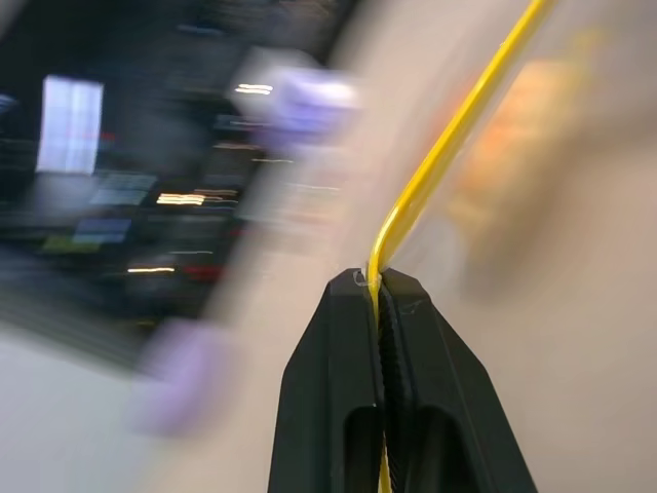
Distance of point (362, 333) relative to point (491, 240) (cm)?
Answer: approximately 13.6 cm
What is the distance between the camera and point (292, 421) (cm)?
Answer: approximately 6.0 cm
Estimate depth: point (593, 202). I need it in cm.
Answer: approximately 15.4 cm
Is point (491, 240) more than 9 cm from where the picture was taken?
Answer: yes
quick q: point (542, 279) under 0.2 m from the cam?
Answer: yes
